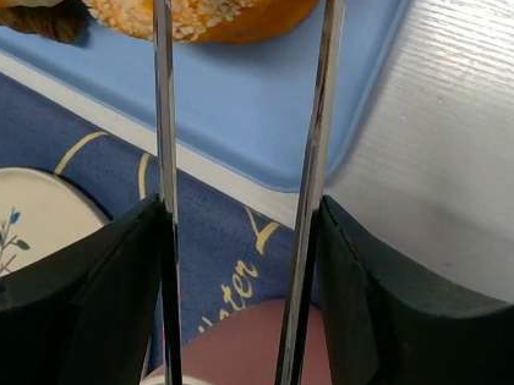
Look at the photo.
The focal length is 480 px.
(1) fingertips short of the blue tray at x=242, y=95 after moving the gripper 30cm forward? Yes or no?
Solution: no
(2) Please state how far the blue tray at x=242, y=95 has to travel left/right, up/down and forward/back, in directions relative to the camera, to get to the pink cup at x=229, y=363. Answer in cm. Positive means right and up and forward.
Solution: -0.2, -11.3, -7.7
